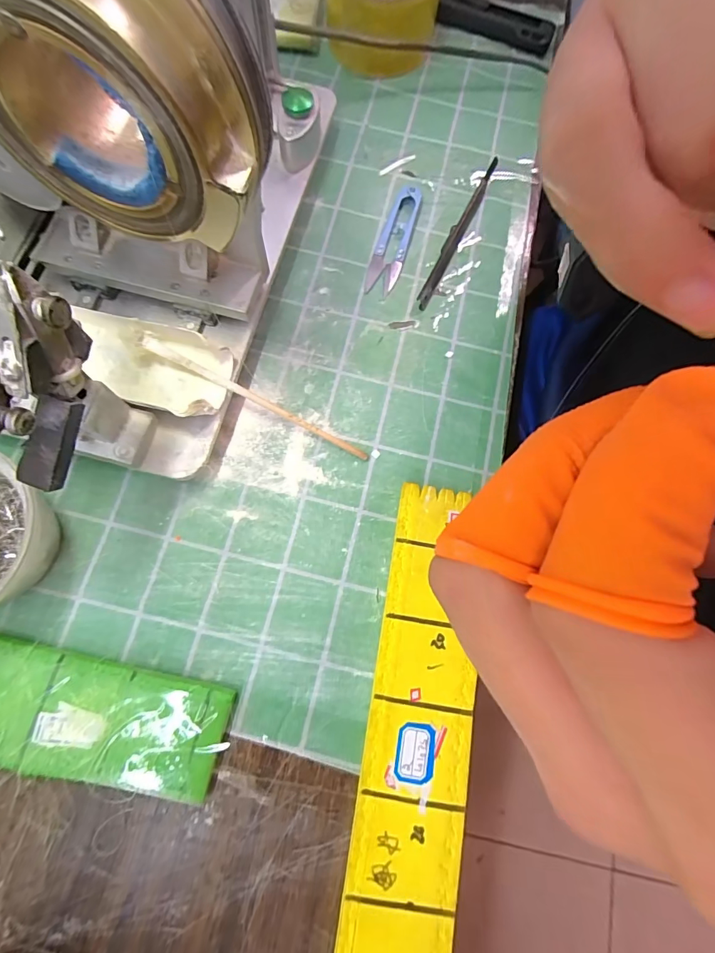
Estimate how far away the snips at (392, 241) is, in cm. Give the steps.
Edges: (419, 189), (384, 295)
Physical size parallel to the image plane ≈ 8.8 cm
Size in the image = √((419 - 384)² + (295 - 189)²) = 112 px
Focal length ≈ 420 px
Depth = focal length · physical size / size in the image = 420 · 8.8 / 112 = 33.0 cm
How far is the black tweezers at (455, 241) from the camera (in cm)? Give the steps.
Edges: (496, 157), (418, 308)
Physical size parallel to the image plane ≈ 13.6 cm
Size in the image = √((496 - 418)² + (308 - 157)²) = 170 px
Depth = focal length · physical size / size in the image = 420 · 13.6 / 170 = 33.6 cm
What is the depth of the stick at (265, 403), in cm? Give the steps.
Edges: (142, 341), (365, 461)
Physical size parallel to the image plane ≈ 16.6 cm
Size in the image = √((365 - 142)² + (461 - 341)²) = 253 px
Depth = focal length · physical size / size in the image = 420 · 16.6 / 253 = 27.6 cm
